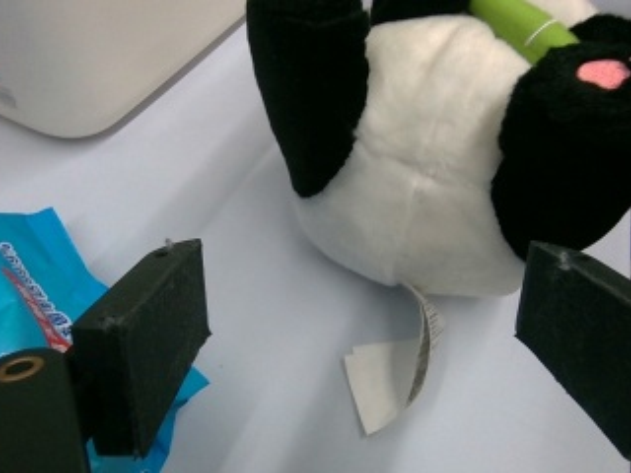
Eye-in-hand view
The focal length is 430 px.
closer to camera (pixel x=419, y=269 vs pixel x=107, y=42): pixel x=419, y=269
distance from camera to pixel x=160, y=64: 269 millimetres
range to pixel x=616, y=296: 72 millimetres
